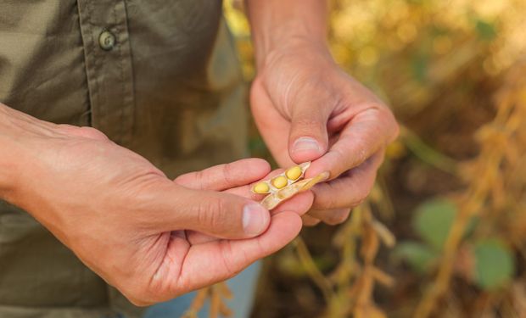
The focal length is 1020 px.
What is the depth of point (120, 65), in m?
0.651
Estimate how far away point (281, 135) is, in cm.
70.4
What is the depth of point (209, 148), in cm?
77.4
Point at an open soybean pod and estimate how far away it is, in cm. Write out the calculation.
Pixel: (292, 191)
Endpoints: (261, 204), (328, 173)
Size in the image = sqrt((328 - 261)^2 + (204 - 173)^2) = 74 px
Real size ≈ 4.4 cm
Depth = focal length * real size / size in the image = 1020 * 4.4 / 74 = 60.6 cm
